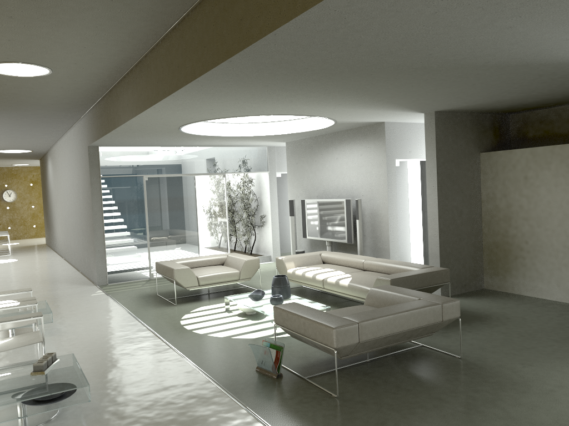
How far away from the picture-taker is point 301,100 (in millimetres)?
5641

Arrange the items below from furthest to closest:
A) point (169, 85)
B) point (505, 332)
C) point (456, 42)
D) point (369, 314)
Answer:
1. point (505, 332)
2. point (169, 85)
3. point (369, 314)
4. point (456, 42)

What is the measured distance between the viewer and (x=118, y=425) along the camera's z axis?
368cm

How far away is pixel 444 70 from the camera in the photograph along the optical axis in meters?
4.45

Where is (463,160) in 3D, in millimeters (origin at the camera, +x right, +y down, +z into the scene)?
(2666, -792, 7355)

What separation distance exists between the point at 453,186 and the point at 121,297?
18.6ft

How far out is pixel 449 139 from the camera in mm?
7202

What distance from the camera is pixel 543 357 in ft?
15.2

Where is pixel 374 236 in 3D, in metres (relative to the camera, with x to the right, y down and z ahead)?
(1.52, 0.39, 8.35)

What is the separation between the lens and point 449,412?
3623 millimetres

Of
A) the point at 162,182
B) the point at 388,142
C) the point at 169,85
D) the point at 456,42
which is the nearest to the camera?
the point at 456,42

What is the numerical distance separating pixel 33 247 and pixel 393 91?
1659 cm

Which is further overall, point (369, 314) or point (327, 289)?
point (327, 289)

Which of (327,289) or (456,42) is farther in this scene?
(327,289)

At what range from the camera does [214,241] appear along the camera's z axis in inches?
421

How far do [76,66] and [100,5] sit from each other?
210cm

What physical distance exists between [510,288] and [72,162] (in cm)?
946

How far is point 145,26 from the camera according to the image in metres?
4.67

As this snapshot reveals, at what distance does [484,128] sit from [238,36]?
5.28 m

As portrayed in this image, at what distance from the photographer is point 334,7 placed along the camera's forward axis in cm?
275

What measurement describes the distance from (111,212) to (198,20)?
6.29 meters

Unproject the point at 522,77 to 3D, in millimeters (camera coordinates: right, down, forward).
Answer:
(2388, -1363, 4943)

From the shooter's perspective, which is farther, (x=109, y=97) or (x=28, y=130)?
(x=28, y=130)
